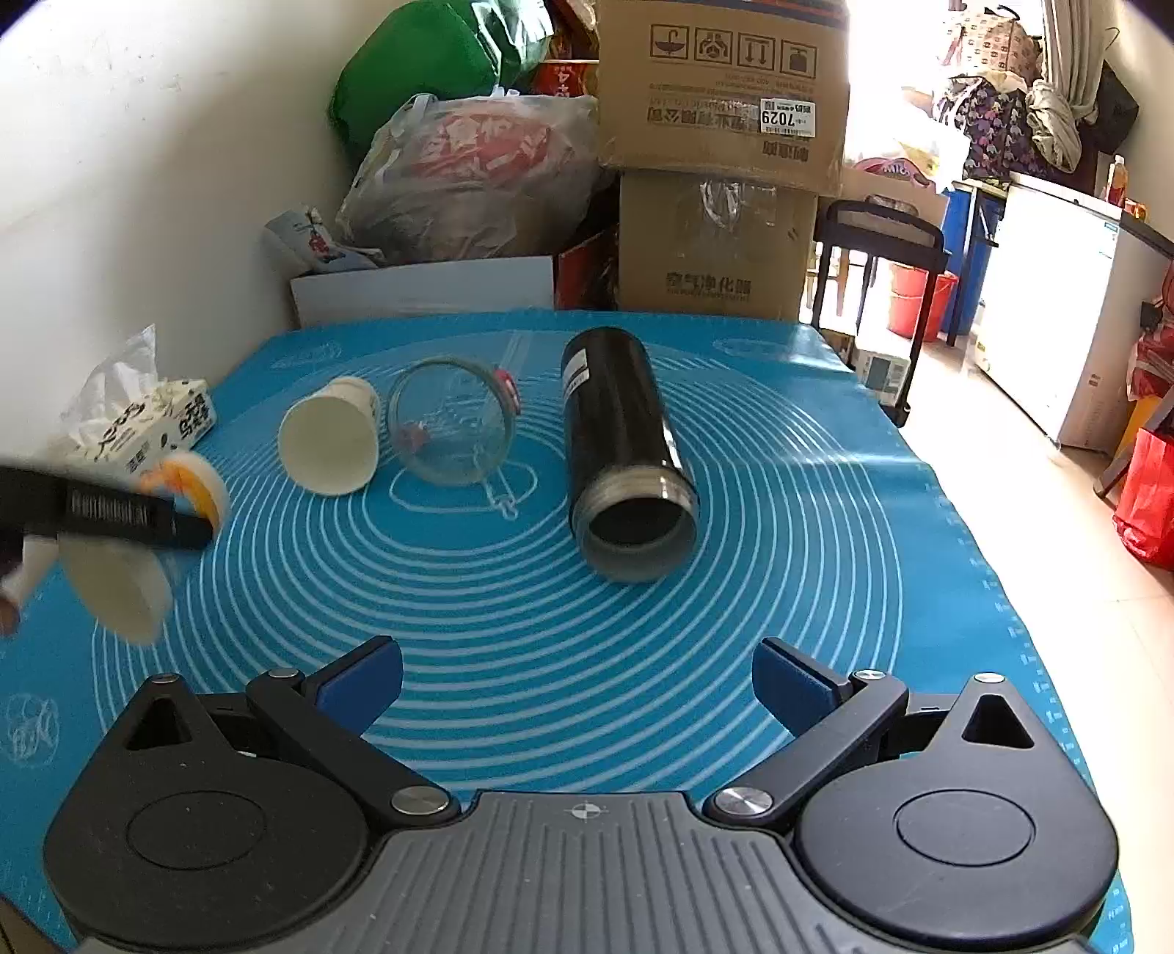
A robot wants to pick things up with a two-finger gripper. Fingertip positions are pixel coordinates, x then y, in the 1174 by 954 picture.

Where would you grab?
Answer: [[549, 437], [677, 432]]

